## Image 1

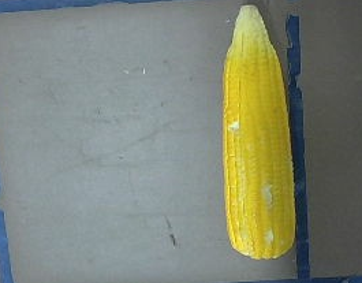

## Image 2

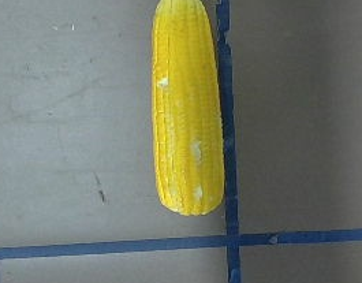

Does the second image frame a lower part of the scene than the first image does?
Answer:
yes
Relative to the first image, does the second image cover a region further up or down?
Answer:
down
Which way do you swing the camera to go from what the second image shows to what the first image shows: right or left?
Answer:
left
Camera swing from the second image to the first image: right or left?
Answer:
left
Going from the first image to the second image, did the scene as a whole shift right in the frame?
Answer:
no
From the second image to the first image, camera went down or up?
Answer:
up
